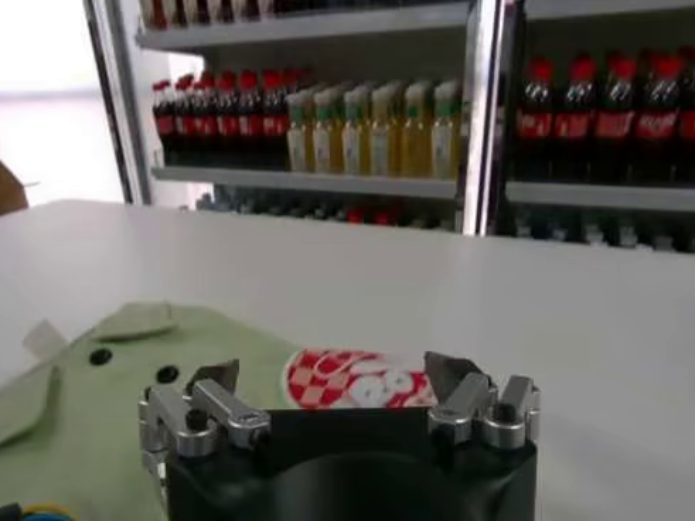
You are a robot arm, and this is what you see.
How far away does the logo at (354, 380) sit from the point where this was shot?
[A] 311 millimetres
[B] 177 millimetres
A
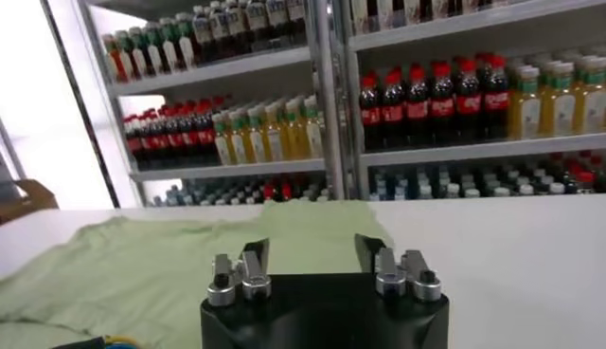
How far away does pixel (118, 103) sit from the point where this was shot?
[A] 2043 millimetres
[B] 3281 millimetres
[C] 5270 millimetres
A
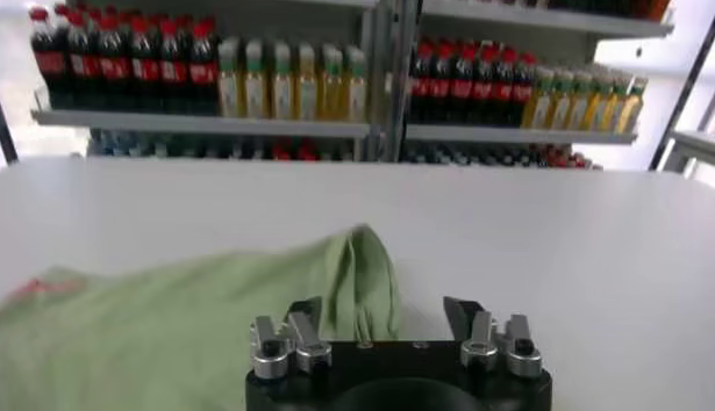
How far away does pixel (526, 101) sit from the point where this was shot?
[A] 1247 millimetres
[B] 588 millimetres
A
